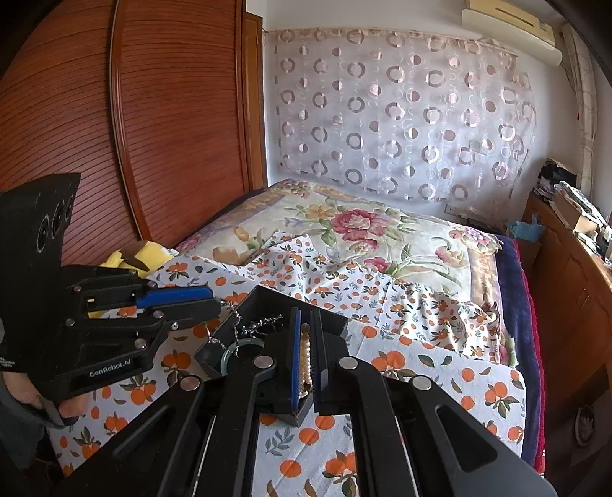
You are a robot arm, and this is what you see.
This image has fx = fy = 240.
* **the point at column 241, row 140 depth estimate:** 116.8cm
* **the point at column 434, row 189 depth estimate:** 169.9cm
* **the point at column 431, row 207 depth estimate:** 178.9cm
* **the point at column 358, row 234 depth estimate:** 103.0cm
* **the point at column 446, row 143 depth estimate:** 144.2cm
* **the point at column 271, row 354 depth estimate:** 8.7cm
